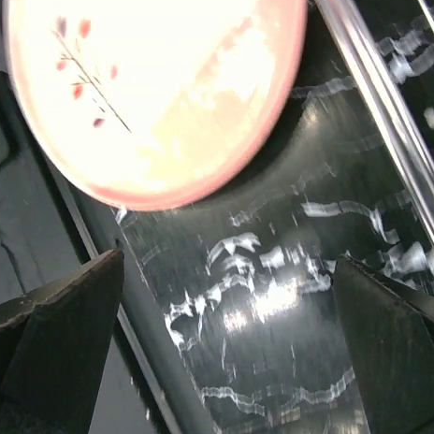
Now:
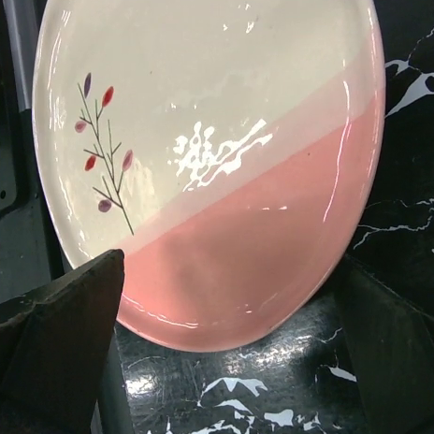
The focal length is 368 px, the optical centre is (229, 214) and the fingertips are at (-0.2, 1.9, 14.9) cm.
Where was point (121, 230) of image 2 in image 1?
[119, 134]
